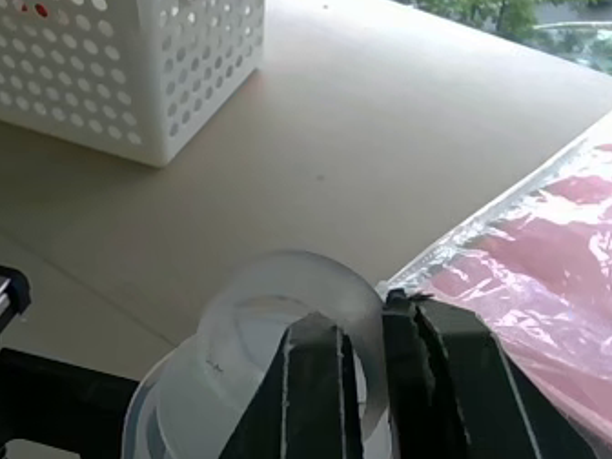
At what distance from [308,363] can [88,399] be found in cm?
8.7

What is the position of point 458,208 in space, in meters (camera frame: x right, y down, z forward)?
(0.095, -0.013, 0.463)

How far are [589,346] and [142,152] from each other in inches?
11.64

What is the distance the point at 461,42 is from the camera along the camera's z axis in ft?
2.072

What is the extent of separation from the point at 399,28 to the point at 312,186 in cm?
23.4

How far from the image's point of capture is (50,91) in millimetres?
459

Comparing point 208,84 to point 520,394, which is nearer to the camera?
point 520,394

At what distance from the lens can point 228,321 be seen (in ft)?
0.373

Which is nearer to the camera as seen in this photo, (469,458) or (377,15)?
(469,458)

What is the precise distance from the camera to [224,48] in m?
0.483

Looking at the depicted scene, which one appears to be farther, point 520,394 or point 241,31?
point 241,31

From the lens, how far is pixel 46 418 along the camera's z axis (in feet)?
0.502

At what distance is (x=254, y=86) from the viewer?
55.6 cm

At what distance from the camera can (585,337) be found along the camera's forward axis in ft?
1.198

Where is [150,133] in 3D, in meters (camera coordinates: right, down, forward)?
(-0.100, -0.060, 0.455)

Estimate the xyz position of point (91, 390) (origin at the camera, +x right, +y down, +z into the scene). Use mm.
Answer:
(-46, 34, 148)

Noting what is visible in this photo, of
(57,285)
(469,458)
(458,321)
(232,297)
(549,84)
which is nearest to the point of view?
(469,458)

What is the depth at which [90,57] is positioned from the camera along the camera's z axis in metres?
0.423

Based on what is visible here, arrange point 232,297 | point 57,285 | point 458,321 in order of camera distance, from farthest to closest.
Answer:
1. point 57,285
2. point 232,297
3. point 458,321

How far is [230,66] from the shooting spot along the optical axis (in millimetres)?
506

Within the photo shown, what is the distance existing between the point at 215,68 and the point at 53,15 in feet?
0.368

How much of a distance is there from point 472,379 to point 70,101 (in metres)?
0.433

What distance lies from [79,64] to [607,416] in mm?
348
